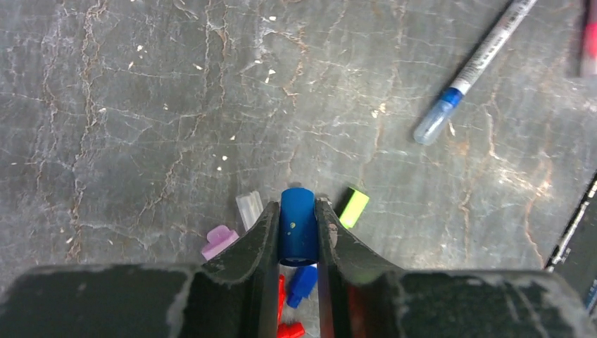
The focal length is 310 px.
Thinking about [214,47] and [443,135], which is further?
[443,135]

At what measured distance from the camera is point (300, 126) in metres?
0.198

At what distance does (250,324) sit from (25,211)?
175 millimetres

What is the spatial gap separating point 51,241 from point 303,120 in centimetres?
16.6

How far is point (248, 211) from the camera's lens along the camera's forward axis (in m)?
0.192

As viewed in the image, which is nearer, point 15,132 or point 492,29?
point 15,132

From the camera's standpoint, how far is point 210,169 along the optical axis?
0.621 feet

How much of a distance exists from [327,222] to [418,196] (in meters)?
0.136

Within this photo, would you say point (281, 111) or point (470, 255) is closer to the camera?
point (281, 111)

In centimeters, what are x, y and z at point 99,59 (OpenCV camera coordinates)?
(-11.2, -6.1, 16.6)

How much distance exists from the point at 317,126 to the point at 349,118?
0.023 meters

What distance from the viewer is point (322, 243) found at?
103 millimetres

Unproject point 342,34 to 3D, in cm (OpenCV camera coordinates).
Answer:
(2.5, -8.7, 19.4)

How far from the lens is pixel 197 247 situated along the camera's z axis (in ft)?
0.641

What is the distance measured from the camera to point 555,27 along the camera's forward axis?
22.9cm

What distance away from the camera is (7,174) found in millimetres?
165

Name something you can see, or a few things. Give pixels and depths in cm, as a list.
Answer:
- dark blue pen cap [298, 224]: 12.2 cm

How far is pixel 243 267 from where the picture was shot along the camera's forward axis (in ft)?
0.246
